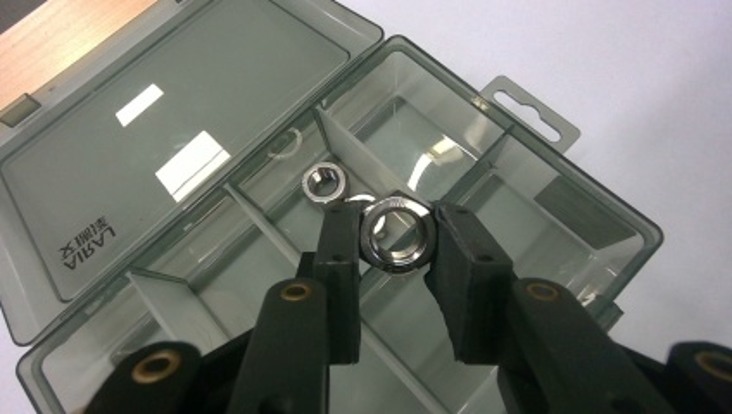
Operator: Please report the distance between the lens and pixel (21, 290). (in metres)
Robot: 0.159m.
Operator: Check which of pixel (113, 157) and pixel (710, 285) is farther from the camera.
Robot: Pixel (113, 157).
Operator: What is the depth value of the smaller hex nut at pixel (323, 183)? (in metres)
Robot: 0.180m.
Operator: Checking: how far is pixel (397, 382) from my camera right now? (in metres)
Robot: 0.156m.
Operator: How far into the scene is pixel (225, 159), counting from the camera? (in metres)
Robot: 0.192m.
Operator: Tell me how far into the scene pixel (332, 176) sits, measured from the camera. (in metres)
Robot: 0.179m.
